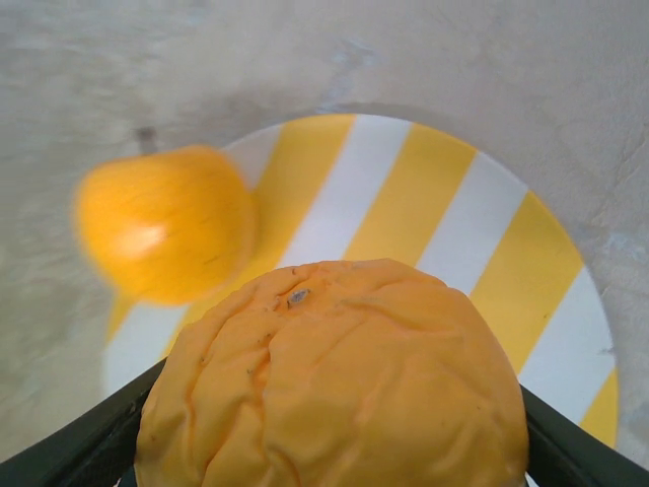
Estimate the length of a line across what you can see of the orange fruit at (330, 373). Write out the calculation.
Real size ≈ 6.6 cm
Opposite edges: (160, 373), (514, 373)
Size in the image = 514 − 160 = 354 px
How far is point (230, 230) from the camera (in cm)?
17.0
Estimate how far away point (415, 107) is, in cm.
21.7
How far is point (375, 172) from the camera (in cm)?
21.0
